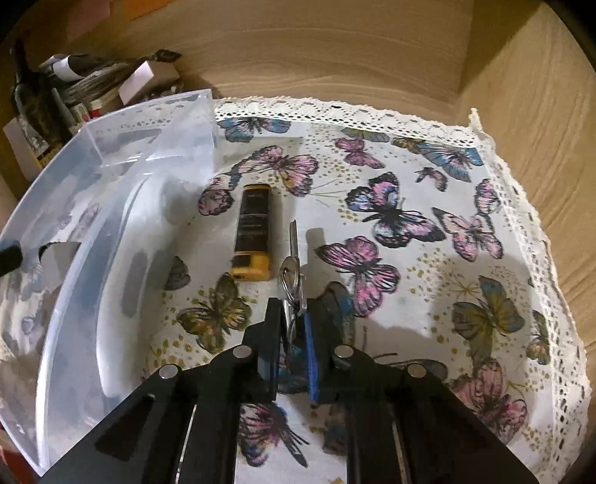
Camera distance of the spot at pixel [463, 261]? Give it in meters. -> Approximately 0.146 meters.
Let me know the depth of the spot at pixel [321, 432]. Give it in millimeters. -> The spot at pixel [321, 432] sits about 87 millimeters away.
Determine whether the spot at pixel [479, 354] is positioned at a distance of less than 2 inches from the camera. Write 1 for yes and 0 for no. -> 0
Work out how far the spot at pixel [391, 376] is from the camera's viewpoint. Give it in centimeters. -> I'd estimate 6.6 centimeters.
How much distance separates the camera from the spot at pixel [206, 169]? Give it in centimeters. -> Around 19.8 centimeters.
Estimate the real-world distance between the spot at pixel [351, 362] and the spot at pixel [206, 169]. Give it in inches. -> approx 7.7 inches
